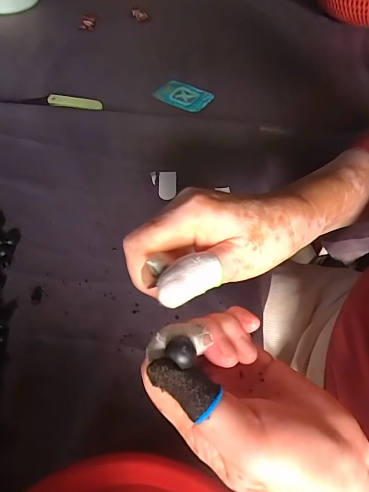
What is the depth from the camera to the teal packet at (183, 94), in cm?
60.2
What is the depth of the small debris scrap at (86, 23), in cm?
73.1
